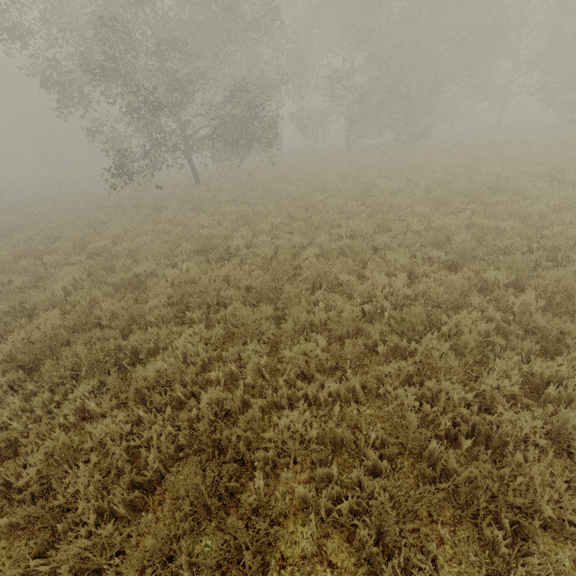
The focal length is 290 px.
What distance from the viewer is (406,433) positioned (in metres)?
3.24

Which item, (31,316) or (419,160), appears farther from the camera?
(419,160)

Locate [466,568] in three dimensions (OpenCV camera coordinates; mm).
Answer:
(1490, 2339, 2402)

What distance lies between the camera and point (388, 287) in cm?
523

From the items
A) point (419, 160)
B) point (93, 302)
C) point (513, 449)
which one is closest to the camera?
point (513, 449)

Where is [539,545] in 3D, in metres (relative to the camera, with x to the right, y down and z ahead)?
(2.15, 2.20, 2.46)

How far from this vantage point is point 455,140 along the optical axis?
22.0 metres

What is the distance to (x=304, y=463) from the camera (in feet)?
10.9

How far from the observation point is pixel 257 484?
296cm

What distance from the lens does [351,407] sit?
3793mm

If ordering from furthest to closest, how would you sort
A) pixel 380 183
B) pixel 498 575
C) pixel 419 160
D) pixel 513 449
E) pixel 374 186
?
1. pixel 419 160
2. pixel 380 183
3. pixel 374 186
4. pixel 513 449
5. pixel 498 575

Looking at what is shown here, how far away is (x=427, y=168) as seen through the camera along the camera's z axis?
15.0 meters

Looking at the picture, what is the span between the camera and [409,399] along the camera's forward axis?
133 inches

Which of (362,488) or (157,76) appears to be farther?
(157,76)

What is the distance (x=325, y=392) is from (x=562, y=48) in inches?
1136

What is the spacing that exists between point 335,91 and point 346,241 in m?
17.7

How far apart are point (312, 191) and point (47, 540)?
13.4 meters

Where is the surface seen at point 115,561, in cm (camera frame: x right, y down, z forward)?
(-159, 252, 265)

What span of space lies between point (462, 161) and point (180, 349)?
1689cm

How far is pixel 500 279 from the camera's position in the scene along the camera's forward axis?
5379mm

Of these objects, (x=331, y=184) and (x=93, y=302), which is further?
(x=331, y=184)

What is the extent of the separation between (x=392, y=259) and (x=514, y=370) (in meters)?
3.10
